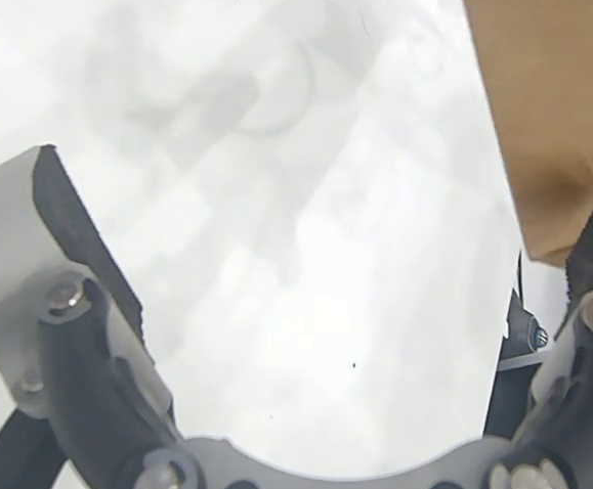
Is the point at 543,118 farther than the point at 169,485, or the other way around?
the point at 543,118

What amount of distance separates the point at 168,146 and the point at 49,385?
0.191 meters

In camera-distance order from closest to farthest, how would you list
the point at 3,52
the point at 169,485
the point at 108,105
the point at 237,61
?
the point at 169,485 → the point at 3,52 → the point at 108,105 → the point at 237,61

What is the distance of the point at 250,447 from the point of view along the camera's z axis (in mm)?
284

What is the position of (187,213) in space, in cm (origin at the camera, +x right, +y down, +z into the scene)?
(-5.5, -1.6, 25.9)

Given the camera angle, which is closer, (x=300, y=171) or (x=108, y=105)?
(x=108, y=105)

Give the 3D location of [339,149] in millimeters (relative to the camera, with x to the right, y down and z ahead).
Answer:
(29, -64, 332)

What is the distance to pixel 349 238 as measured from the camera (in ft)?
1.109

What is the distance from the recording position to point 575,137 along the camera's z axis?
0.346 ft

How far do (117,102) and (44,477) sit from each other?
183mm

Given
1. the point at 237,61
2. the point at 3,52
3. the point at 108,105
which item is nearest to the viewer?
the point at 3,52

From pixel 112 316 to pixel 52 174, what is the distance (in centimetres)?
3.7

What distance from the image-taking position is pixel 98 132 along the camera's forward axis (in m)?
0.229

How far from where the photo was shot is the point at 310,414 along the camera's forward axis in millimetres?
313

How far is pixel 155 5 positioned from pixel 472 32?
0.204m

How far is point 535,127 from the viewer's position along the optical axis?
0.105 meters

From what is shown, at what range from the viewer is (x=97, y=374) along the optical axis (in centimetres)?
7.8

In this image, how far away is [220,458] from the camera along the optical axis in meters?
0.067

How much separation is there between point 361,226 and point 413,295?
0.256 feet

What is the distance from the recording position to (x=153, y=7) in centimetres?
24.3

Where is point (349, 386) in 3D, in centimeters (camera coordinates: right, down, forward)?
(3.5, 9.2, 33.6)

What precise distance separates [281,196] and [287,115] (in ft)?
0.170
